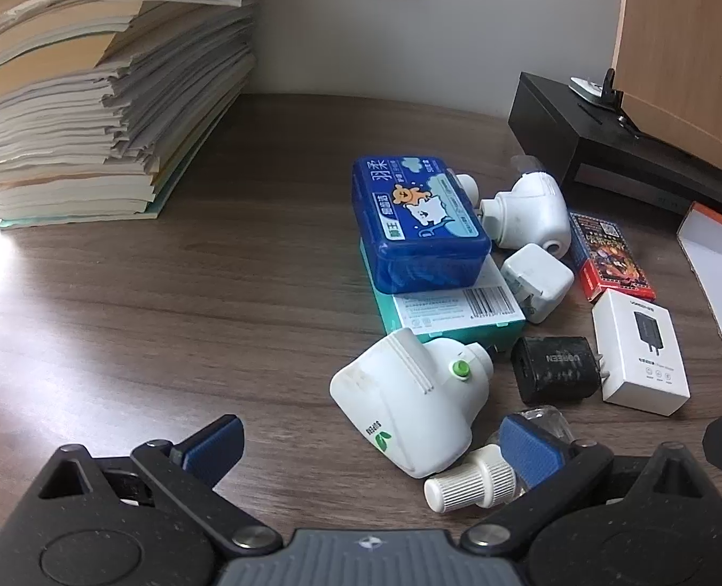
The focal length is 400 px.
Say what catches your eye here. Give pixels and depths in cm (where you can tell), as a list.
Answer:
- green box (455, 315): 19.8 cm
- blue tin (418, 219): 19.5 cm
- white plug (413, 395): 14.5 cm
- desk (162, 305): 22.7 cm
- clear bottle (482, 481)
- small white charger (535, 280): 22.5 cm

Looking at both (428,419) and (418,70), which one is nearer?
(428,419)

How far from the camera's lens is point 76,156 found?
22.2cm

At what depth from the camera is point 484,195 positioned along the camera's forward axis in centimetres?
33.2

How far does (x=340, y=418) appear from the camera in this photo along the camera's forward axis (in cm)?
18.8

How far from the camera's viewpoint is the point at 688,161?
1.039ft

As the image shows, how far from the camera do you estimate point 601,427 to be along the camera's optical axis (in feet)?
0.621

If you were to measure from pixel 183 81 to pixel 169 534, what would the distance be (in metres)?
0.341

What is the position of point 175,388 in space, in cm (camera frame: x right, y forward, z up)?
(-9.8, 19.0, -4.9)

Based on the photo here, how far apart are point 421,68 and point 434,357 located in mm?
427

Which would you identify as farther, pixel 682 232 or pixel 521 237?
pixel 682 232

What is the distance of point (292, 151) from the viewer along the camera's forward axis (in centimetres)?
35.7

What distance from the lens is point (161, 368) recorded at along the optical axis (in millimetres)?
198

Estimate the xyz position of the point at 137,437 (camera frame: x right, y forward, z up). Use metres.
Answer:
(-0.114, 0.169, -0.071)

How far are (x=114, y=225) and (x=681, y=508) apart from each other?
0.361 meters

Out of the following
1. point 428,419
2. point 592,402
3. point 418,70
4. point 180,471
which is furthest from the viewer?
point 418,70

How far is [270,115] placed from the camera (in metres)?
0.418

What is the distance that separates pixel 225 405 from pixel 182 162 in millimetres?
246
